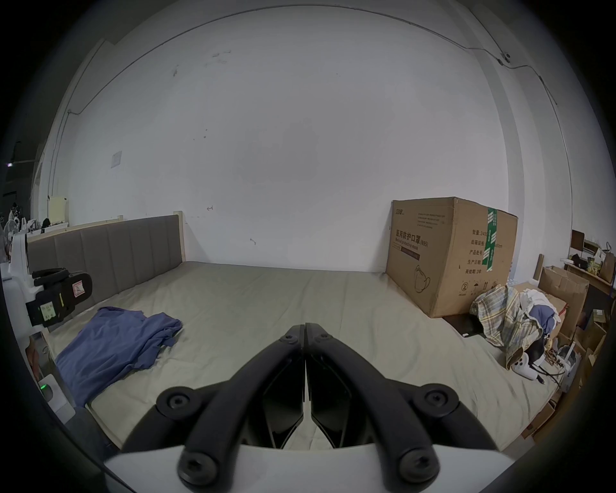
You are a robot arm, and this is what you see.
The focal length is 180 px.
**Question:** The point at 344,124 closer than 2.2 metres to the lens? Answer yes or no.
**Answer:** yes

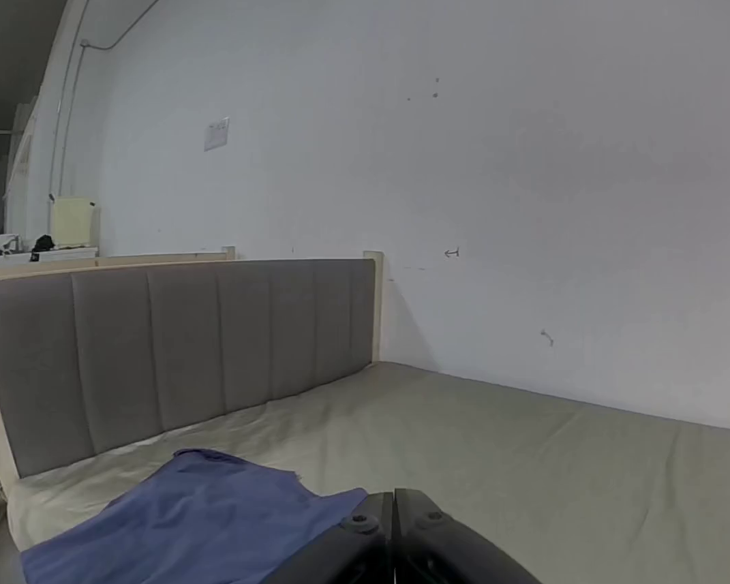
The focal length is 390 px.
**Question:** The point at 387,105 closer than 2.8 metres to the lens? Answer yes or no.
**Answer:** yes

